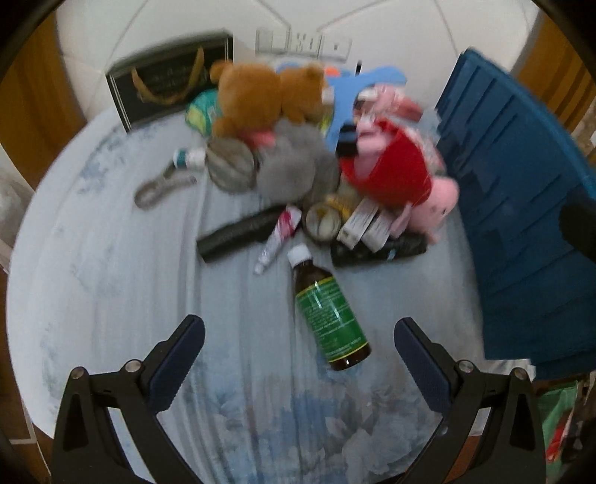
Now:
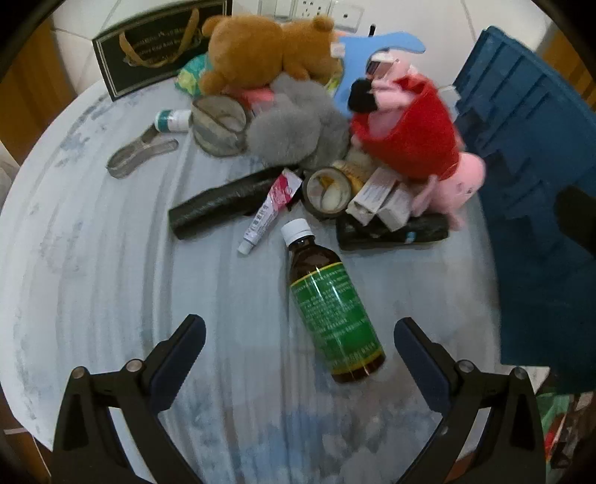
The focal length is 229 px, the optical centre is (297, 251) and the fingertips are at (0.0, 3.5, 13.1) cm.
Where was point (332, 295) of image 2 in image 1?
[328, 302]
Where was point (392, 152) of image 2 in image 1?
[371, 189]
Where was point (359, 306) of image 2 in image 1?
[348, 310]
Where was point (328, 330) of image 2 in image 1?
[325, 329]
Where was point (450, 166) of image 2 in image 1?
[423, 194]
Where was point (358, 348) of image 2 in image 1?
[348, 341]
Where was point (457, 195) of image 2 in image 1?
[432, 216]
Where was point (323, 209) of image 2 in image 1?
[319, 236]
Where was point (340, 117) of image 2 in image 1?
[331, 157]
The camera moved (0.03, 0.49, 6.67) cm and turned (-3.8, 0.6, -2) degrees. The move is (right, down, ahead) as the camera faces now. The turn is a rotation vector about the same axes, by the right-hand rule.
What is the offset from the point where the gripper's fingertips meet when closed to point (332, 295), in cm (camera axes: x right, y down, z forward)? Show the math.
In image 1: (328, 302)
Lens distortion: small
Corrected for the turn = (328, 302) rotated by (3.8, -0.6, 2) degrees = (324, 287)
Parallax in x = 324 − 332 = -8 px, too small to triangulate
Depth by eye ≈ 17.4 cm
Right of the camera ≈ 2.8 cm
Down from the camera ≈ 3.4 cm
Offset = (right, down, depth) − fingertips = (2.8, 3.4, 17.4) − (0.0, 3.5, 13.1) = (2.8, -0.1, 4.3) cm
Between the fingers? no
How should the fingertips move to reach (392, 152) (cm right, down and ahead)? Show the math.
In image 1: (371, 189)
Lens distortion: too large to triangulate
Depth by eye ≈ 19.5 cm
Right of the camera ≈ 9.2 cm
Down from the camera ≈ -9.7 cm
Offset = (right, down, depth) − fingertips = (9.2, -9.7, 19.5) − (0.0, 3.5, 13.1) = (9.2, -13.2, 6.4) cm
Between the fingers? no
